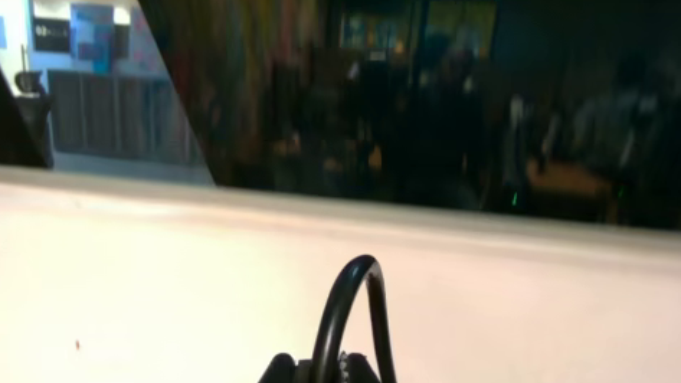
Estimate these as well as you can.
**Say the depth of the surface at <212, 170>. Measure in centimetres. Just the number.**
57.5

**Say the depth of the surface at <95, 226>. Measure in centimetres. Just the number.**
51.8

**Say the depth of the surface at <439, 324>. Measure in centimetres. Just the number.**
53.1

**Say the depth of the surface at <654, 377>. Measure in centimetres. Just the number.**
53.2

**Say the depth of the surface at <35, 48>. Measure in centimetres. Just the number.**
51.3

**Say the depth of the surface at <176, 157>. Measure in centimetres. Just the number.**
54.8

